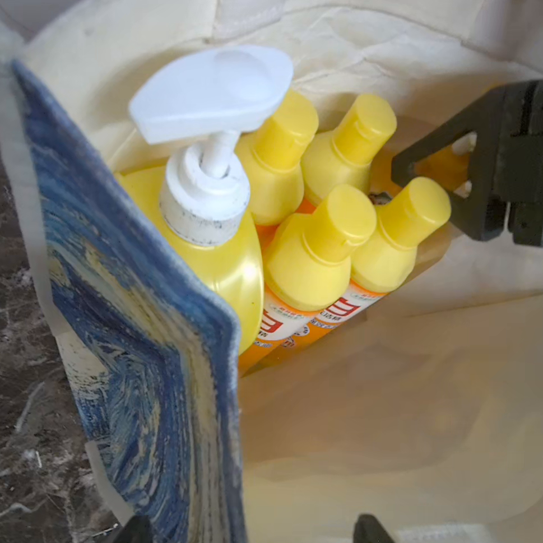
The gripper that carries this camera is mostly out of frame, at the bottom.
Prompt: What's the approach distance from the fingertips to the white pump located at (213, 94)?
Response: 5.9 cm forward.

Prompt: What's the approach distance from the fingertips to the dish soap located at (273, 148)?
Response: 14.3 cm forward.

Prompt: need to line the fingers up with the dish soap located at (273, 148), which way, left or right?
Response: Right, no doubt.

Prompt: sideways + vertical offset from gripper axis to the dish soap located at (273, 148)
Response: It's 1.1 cm right and 7.5 cm up in the gripper's frame.

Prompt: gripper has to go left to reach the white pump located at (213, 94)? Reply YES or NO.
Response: YES.

